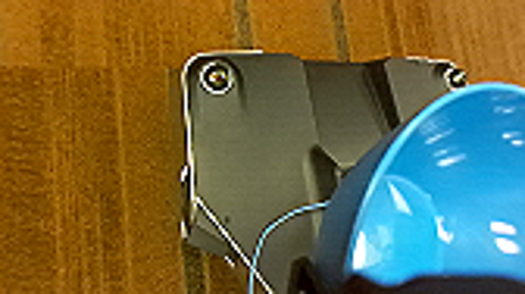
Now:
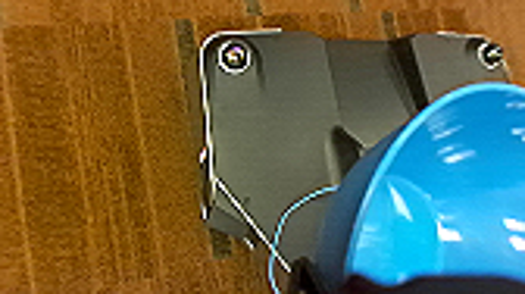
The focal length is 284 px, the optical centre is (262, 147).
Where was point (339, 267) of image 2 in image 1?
on the gripper
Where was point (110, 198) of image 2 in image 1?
[87, 249]
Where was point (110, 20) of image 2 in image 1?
[103, 64]
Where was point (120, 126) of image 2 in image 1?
[103, 174]
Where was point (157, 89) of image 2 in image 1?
[146, 137]
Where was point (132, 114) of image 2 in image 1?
[118, 161]
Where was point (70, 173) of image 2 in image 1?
[46, 221]
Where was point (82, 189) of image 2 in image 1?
[58, 238]
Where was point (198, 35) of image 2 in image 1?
hidden
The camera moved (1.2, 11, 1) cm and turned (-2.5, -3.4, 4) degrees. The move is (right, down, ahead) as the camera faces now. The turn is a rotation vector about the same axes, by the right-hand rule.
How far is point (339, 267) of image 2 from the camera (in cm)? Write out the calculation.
In image 1: it moves with the camera, so can't triangulate
Depth by eye ≈ 11.1 cm
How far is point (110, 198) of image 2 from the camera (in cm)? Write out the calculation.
In image 1: (87, 249)
Lens distortion: small
With the camera's turn undone = (87, 249) rotated by (2.5, 3.4, -4) degrees = (118, 243)
Shift in y = 243 - 198 = 45 px
Pixels from centre = 243 - 147 = 96 px
Depth = (focal length * move down - pixels from centre * move ahead) / shift = (284 * 11 - 96 * 1) / 45 = (3124 - 96) / 45 = 3028 / 45 = 67.3 cm
